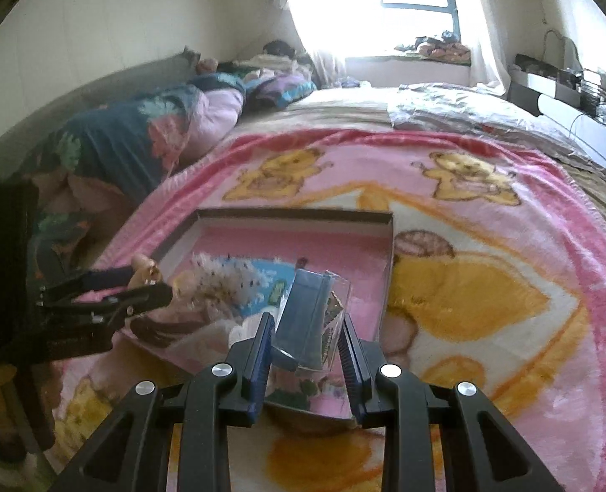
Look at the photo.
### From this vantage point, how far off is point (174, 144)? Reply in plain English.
From the viewpoint of this photo, point (174, 144) is 21.2 inches away.

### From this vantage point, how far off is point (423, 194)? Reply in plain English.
From the viewpoint of this photo, point (423, 194) is 14.5 inches away.

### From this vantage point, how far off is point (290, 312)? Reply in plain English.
From the viewpoint of this photo, point (290, 312) is 4.6 inches away.

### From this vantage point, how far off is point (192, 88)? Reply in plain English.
From the viewpoint of this photo, point (192, 88) is 25.3 inches away.

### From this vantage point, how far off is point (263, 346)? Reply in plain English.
From the viewpoint of this photo, point (263, 346) is 3.7 inches away.

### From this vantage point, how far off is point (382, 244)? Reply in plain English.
From the viewpoint of this photo, point (382, 244) is 11.6 inches away.

